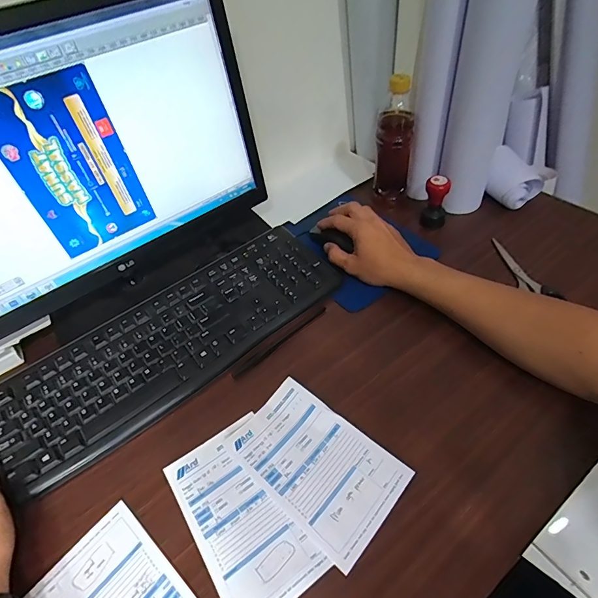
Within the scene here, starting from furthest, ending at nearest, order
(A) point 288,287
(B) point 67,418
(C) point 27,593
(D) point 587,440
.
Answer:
(A) point 288,287 → (B) point 67,418 → (D) point 587,440 → (C) point 27,593

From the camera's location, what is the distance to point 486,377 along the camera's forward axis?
44.3 centimetres

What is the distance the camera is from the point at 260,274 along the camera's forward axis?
0.54m

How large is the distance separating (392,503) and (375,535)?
0.03 meters

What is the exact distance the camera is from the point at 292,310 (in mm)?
503

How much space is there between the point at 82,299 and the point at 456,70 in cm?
58.6

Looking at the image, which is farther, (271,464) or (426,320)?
(426,320)

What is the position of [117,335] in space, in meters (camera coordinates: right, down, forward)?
(-0.228, 0.046, 0.490)

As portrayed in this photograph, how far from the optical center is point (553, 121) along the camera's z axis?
2.519 ft

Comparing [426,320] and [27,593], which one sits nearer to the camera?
[27,593]

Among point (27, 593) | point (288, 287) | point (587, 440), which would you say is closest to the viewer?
point (27, 593)

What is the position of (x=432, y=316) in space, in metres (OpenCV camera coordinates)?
(0.166, 0.022, 0.487)

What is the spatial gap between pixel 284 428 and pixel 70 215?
32.6 cm

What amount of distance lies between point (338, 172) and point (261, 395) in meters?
0.48

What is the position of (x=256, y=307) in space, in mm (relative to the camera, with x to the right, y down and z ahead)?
(-55, 11, 505)

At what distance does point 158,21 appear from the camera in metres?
0.39

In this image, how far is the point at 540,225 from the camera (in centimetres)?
59.5

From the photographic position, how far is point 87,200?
1.403ft

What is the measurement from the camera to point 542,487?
356 millimetres

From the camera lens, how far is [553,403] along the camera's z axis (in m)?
0.41

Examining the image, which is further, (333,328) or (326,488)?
(333,328)

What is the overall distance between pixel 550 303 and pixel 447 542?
0.25m

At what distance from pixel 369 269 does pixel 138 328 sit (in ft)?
1.01
